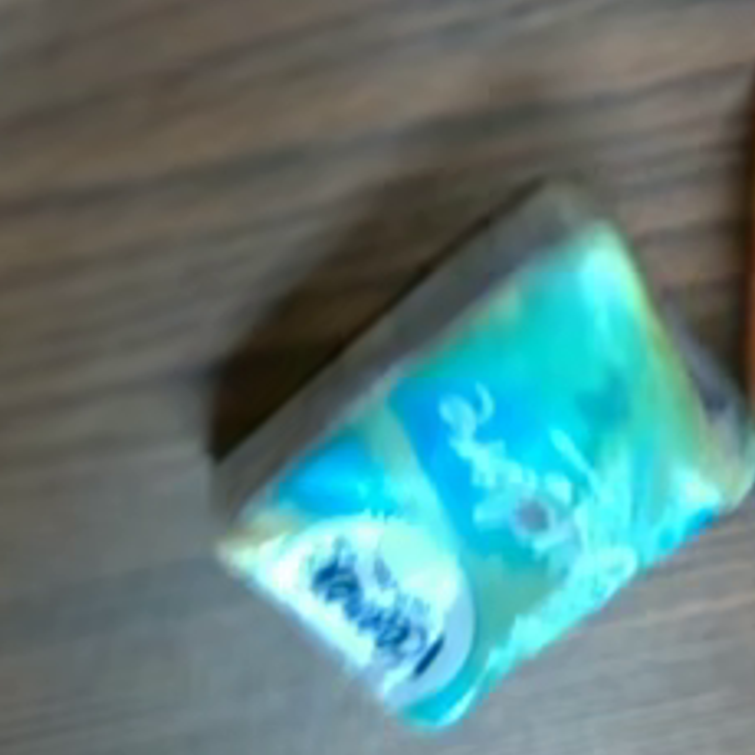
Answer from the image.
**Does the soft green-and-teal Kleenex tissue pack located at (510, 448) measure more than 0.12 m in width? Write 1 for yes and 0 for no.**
0

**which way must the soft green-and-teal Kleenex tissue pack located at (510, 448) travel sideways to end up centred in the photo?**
left

